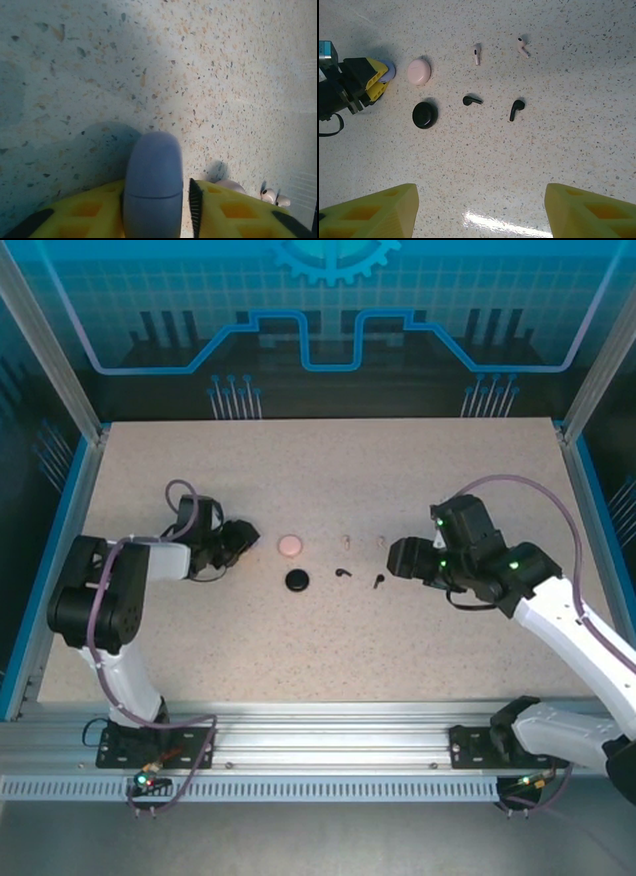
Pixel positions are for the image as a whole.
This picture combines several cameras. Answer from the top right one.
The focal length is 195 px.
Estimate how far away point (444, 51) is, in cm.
35.0
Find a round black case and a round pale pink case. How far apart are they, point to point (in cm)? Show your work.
Round black case: at (425, 114), depth ≈ 33.6 cm
Round pale pink case: at (419, 71), depth ≈ 34.8 cm
Difference in the image plane ≈ 7.9 cm
Depth difference = 34.8 − 33.6 = 1.2 cm
Straight-line distance = √(difference in the image plane² + depth difference²) = √(7.9² + 1.2²) = 8.0 cm
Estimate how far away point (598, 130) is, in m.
0.235
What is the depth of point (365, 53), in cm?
45.7
